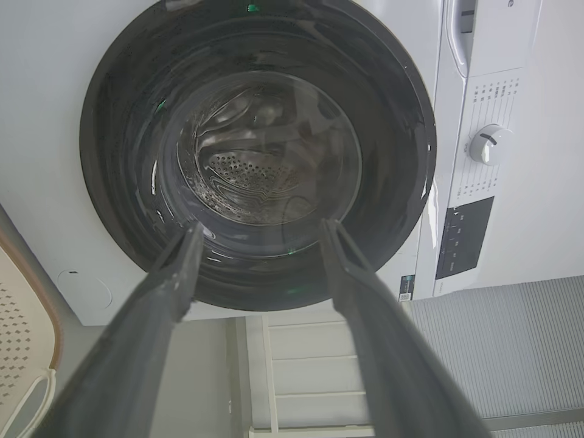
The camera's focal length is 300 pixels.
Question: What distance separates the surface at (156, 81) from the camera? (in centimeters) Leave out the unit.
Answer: 36.1

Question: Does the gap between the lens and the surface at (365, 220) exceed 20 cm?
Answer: Yes.

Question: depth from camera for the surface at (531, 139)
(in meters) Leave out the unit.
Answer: 0.495

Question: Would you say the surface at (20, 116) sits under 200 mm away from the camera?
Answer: No.

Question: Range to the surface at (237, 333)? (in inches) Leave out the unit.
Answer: 76.3

